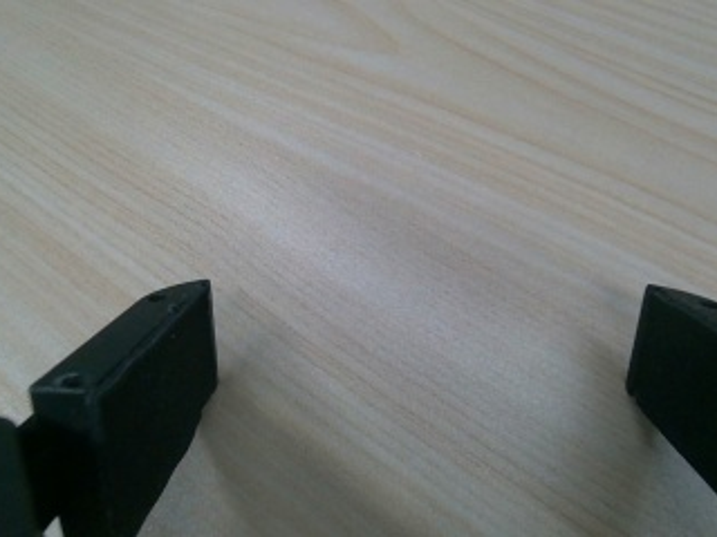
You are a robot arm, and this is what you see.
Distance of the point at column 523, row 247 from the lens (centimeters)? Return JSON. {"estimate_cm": 11.6}
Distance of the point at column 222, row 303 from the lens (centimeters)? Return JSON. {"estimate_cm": 11.3}
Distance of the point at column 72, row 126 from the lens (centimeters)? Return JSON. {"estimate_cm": 13.9}
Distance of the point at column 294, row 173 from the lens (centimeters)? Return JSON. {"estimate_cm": 12.9}
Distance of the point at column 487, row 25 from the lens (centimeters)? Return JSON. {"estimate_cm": 15.5}
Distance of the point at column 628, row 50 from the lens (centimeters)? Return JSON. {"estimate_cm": 14.8}
